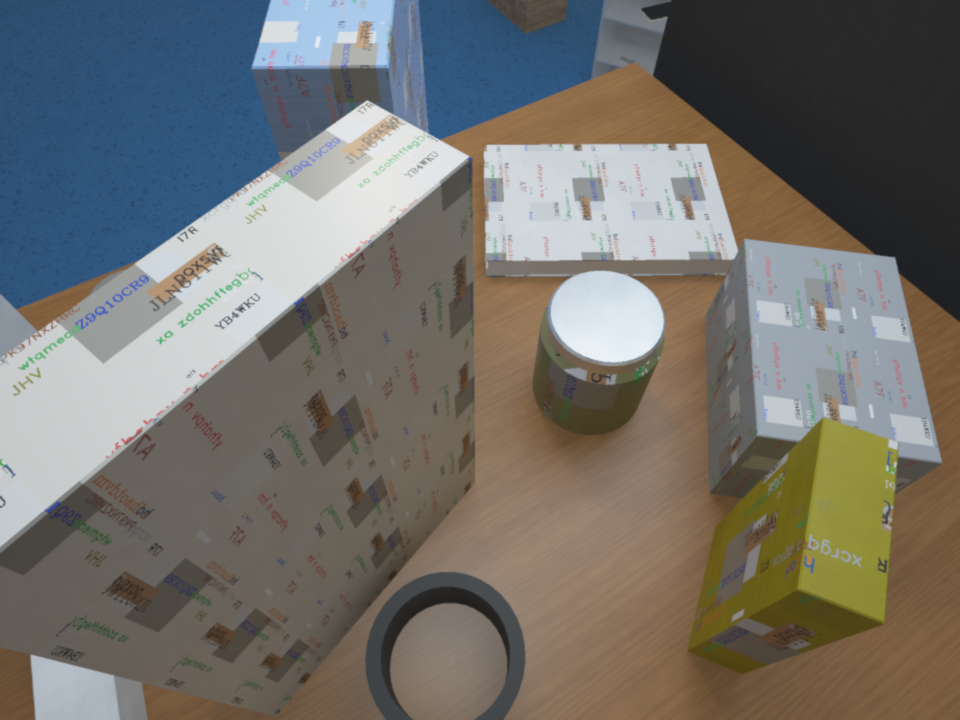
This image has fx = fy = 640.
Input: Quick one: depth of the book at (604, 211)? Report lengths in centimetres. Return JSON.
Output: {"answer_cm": 60.6}
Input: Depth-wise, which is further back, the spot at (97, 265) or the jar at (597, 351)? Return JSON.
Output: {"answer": "spot at (97, 265)"}
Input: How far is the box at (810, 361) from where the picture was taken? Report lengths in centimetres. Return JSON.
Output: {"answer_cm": 42.6}
